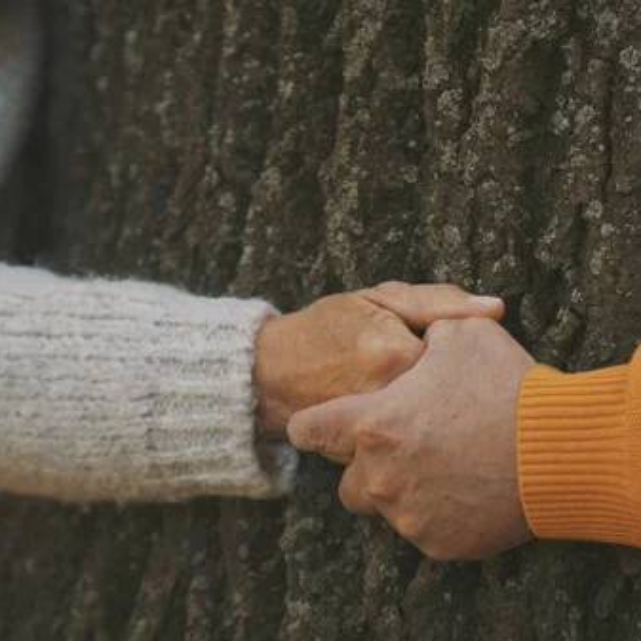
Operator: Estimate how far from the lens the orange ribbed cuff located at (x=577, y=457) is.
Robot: About 120.2 cm.
